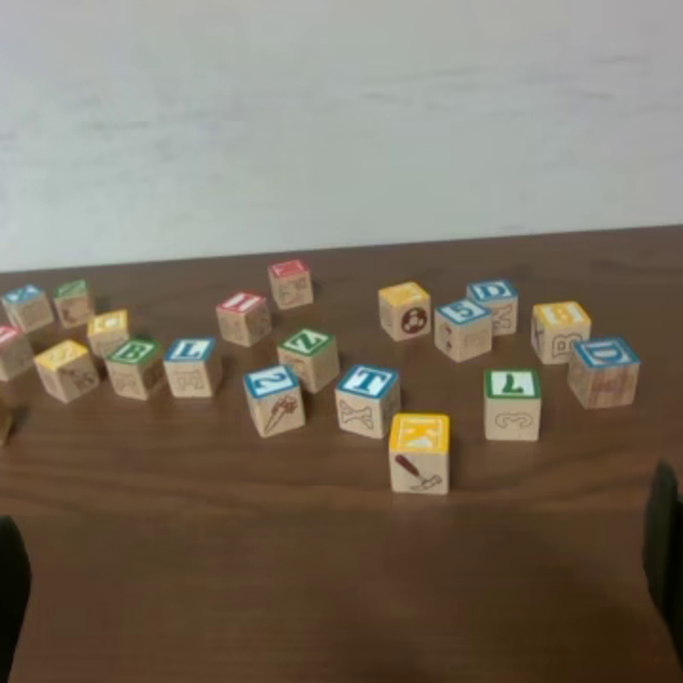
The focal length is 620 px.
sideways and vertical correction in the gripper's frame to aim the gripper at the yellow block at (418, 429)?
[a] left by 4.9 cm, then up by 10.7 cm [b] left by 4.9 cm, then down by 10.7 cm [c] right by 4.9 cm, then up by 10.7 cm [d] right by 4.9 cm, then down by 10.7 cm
d
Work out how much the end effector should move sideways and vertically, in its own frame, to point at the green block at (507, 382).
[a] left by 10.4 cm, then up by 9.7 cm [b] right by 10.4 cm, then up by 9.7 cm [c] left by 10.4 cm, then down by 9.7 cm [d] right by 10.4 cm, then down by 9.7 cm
d
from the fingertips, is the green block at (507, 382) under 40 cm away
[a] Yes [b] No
a
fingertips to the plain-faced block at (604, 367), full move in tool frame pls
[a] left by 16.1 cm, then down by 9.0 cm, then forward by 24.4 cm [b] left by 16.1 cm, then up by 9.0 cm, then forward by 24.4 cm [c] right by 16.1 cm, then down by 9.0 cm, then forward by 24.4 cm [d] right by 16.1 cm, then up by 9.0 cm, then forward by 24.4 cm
c
